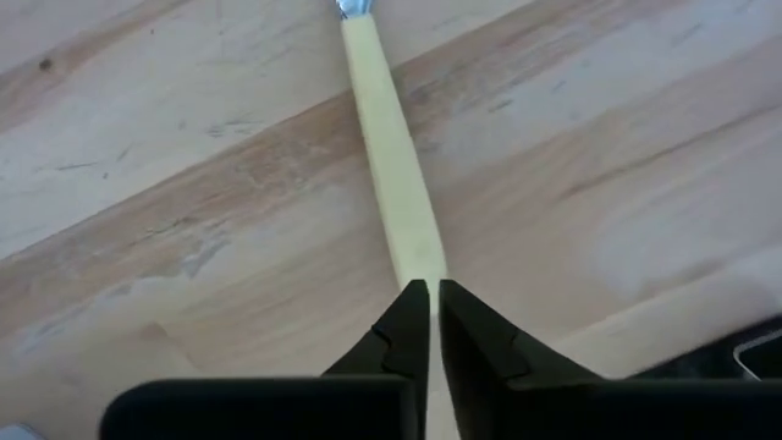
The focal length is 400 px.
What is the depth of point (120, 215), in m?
0.14
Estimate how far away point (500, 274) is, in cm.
16.8
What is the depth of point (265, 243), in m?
0.15
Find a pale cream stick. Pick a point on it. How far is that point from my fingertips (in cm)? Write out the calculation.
Where the fingertips would meet: pixel (430, 293), depth ≈ 11.0 cm
Pale cream stick: pixel (397, 177), depth ≈ 13.5 cm
Forward = object depth − fingertip depth = 13.5 − 11.0 = 2.5 cm
Right of the fingertips ≈ -0.9 cm
Down from the fingertips ≈ -3.5 cm
Distance = √(forward² + right² + down²) = √(2.5² + (-0.9)² + (-3.5)²) = 4.4 cm
